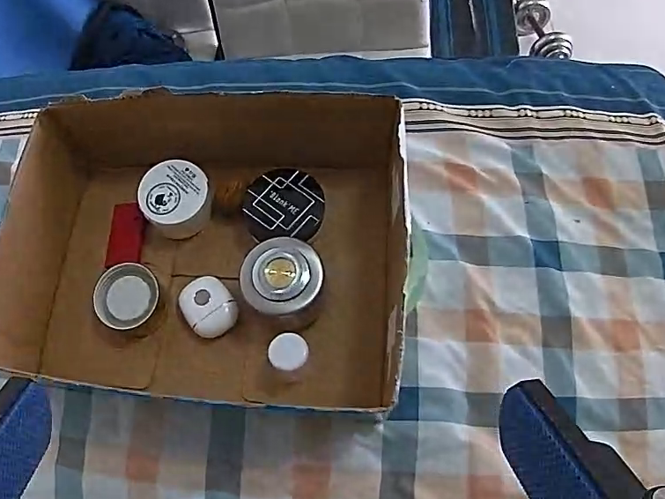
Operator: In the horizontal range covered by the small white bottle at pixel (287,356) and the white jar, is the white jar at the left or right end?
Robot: left
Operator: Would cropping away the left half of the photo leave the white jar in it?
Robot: no
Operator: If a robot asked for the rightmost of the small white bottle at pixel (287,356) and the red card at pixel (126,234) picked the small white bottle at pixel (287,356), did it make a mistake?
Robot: no
